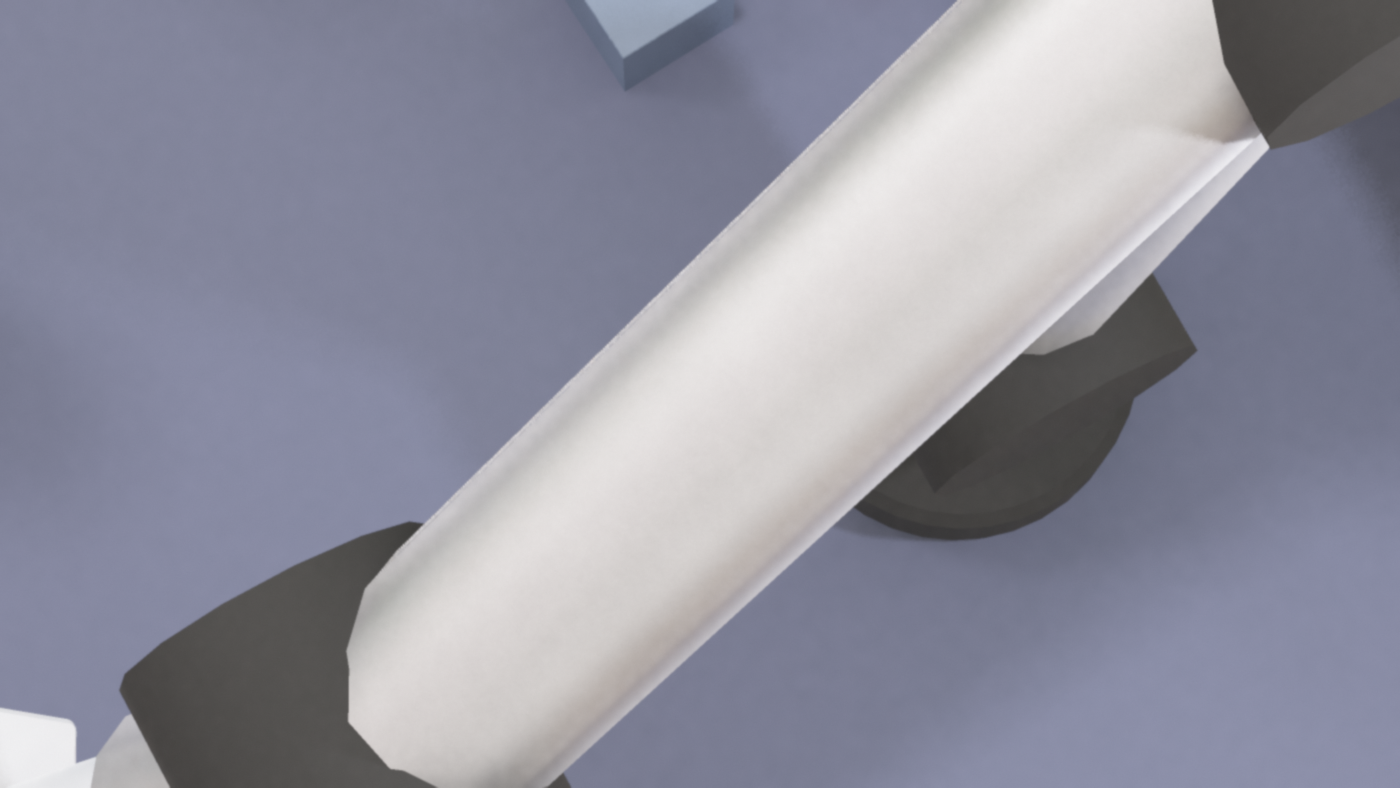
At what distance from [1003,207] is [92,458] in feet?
1.655

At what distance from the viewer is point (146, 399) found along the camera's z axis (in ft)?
4.186

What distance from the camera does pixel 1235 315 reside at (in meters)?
1.283

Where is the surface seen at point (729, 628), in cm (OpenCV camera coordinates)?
(0.9, 7.6, 126.4)

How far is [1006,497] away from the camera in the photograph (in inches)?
48.67

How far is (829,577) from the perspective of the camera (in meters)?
1.267

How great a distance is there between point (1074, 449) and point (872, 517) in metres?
0.071

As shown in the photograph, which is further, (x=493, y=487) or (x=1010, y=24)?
(x=493, y=487)

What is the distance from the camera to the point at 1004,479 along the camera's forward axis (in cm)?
123.7

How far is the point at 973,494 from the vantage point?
123.6 centimetres

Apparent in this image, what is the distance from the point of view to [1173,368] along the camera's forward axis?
1151mm

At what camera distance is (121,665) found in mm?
1261

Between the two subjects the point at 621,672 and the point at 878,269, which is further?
the point at 621,672

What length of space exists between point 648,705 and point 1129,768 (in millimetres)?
155

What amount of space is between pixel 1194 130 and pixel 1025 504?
411 millimetres

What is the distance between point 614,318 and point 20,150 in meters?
0.203

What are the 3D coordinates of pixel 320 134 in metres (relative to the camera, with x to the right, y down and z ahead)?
(-0.125, -0.085, 1.292)

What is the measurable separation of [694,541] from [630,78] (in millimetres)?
410

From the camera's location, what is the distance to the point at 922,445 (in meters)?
1.123

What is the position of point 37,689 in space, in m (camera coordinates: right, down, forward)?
(-0.213, 0.095, 1.259)
